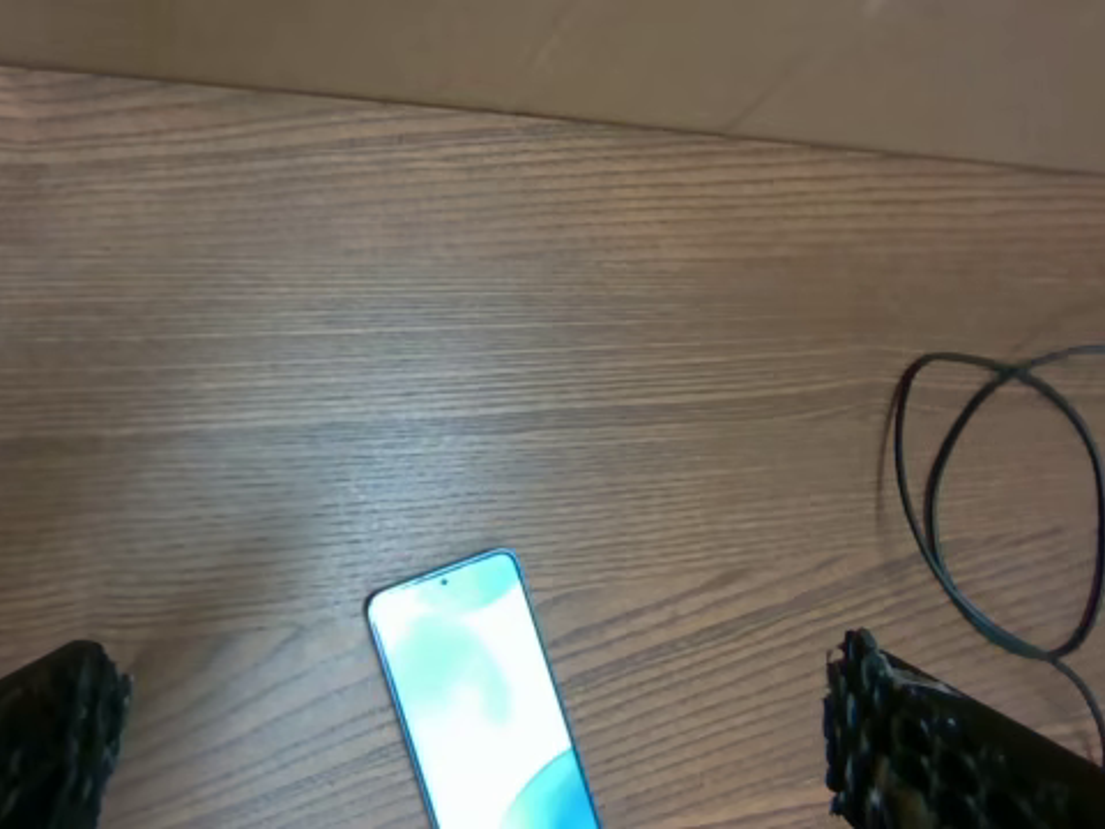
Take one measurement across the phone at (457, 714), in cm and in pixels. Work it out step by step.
Real span ≈ 7.3 cm
Opposite edges: (403, 732), (552, 685)
Apparent span = √((552 - 403)² + (732 - 685)²) = 156 px
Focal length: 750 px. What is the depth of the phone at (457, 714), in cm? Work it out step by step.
Depth = focal length · real span / apparent span = 750 · 7.3 / 156 = 35.1 cm
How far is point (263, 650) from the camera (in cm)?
32.7
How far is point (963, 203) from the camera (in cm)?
51.6
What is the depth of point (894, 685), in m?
0.082
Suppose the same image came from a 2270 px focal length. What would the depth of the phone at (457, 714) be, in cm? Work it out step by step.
Depth = focal length · real span / apparent span = 2270 · 7.3 / 156 = 106.2 cm
